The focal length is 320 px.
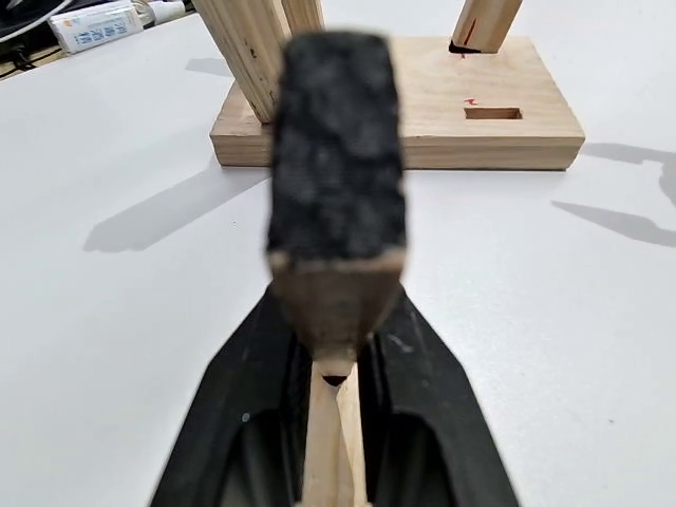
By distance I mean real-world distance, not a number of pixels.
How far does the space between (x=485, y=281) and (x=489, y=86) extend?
0.143 metres

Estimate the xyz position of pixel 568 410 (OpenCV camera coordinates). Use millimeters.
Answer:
(96, 61, 133)

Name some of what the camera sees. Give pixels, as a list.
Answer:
- leg [335, 286]

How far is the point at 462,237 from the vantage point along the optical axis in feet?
0.597

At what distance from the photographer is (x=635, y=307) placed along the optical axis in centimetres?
15.6

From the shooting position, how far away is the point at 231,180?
212mm

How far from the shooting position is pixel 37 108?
0.860ft

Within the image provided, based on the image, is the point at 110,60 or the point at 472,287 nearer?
the point at 472,287

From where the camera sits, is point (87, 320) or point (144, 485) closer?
point (144, 485)

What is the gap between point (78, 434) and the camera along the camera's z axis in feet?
0.436

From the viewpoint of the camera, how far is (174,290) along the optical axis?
0.168 m

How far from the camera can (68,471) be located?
12.6 centimetres

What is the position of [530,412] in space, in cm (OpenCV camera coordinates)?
(8.1, 6.2, 13.3)

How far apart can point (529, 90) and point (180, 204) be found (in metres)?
0.241

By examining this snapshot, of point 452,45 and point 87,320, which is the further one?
point 452,45

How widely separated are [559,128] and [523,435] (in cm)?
17.3

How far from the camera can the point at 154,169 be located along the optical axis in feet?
0.720

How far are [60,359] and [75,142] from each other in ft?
0.564
